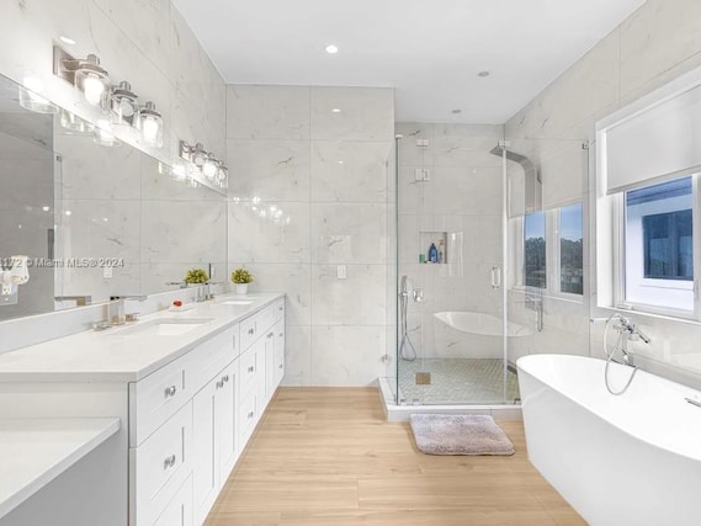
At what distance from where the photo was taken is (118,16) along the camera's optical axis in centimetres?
202

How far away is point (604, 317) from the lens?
2741mm

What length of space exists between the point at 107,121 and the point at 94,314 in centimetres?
92

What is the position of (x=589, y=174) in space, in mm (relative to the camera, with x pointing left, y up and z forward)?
(-1760, 651, 2842)

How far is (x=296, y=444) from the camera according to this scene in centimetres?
261

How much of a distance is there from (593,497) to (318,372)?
2.45 meters

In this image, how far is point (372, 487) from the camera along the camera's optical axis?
212 cm

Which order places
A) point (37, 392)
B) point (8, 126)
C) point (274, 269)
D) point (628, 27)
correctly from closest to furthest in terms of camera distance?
1. point (37, 392)
2. point (8, 126)
3. point (628, 27)
4. point (274, 269)

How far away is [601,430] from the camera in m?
1.51

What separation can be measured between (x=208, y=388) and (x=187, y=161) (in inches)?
70.2

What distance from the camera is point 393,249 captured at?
3414mm

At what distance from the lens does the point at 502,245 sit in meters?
3.15

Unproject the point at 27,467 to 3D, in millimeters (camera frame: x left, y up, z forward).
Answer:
(651, -413, 800)

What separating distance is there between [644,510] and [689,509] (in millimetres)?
181

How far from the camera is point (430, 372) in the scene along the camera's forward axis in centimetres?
318

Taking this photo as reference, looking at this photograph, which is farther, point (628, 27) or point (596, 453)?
point (628, 27)

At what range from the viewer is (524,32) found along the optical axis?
2.81m

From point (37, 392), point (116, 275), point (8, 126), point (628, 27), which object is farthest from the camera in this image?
point (628, 27)

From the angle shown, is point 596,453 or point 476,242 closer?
point 596,453

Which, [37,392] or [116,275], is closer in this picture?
[37,392]

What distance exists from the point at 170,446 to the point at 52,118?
1332 mm

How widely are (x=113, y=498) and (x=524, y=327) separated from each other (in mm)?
2923

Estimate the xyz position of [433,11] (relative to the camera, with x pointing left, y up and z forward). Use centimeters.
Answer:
(-55, 168, 261)
